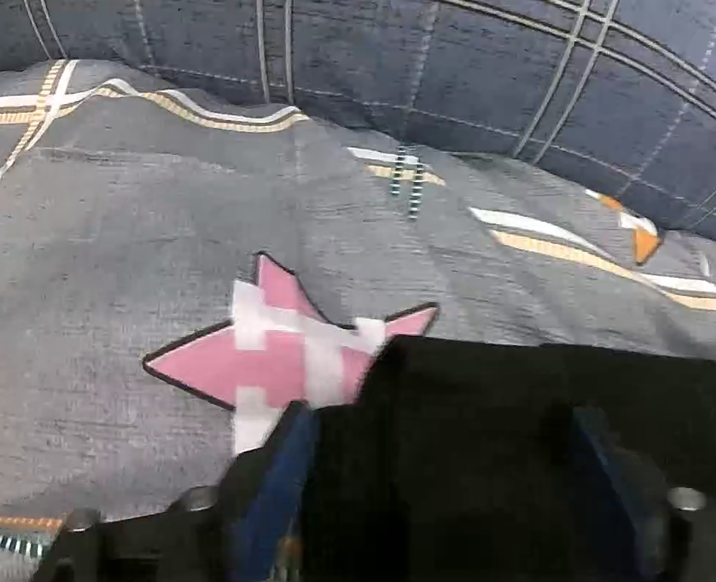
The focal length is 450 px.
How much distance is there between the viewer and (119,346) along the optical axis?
132 mm

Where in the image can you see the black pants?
(563, 406)

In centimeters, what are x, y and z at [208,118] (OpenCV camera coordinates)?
(-8.0, -8.7, 21.0)

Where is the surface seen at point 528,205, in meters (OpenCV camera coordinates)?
(0.088, -0.045, 0.219)

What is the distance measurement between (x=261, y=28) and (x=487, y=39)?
0.11m

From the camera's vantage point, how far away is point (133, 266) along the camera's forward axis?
151 millimetres

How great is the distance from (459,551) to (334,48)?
0.714 feet

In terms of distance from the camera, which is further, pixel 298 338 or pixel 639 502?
pixel 298 338

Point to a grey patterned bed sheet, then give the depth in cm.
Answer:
(83, 253), 14.9 cm

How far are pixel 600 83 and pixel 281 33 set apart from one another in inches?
6.69

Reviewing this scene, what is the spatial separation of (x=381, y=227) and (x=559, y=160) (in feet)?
0.44

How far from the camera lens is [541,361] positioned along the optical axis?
0.14 metres

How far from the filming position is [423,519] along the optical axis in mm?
110

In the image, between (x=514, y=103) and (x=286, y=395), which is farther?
(x=514, y=103)

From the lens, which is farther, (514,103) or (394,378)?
(514,103)

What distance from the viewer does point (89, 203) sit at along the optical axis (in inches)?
6.39

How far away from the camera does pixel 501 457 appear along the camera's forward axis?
0.394 feet

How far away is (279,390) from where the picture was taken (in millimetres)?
136

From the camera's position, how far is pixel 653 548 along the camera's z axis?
5.7 cm
